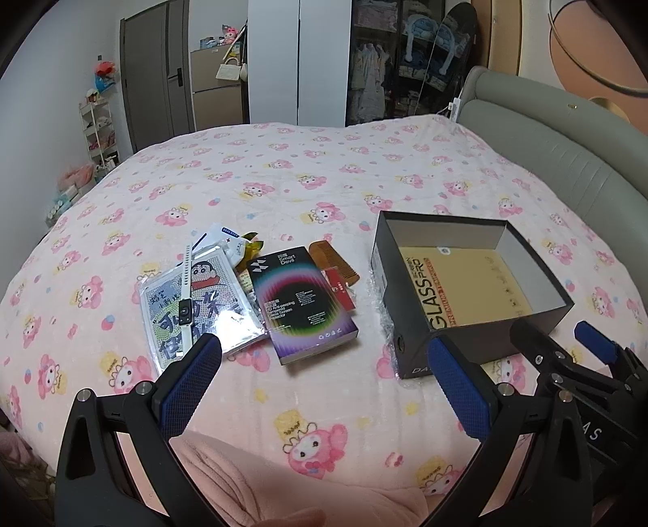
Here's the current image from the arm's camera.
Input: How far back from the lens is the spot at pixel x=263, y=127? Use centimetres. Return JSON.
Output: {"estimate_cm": 106.5}
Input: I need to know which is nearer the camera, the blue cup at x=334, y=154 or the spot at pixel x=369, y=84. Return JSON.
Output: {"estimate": null}
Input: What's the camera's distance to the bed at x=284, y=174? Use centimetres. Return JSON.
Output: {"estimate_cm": 69.2}
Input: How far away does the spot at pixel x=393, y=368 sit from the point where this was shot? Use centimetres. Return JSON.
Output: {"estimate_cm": 30.2}
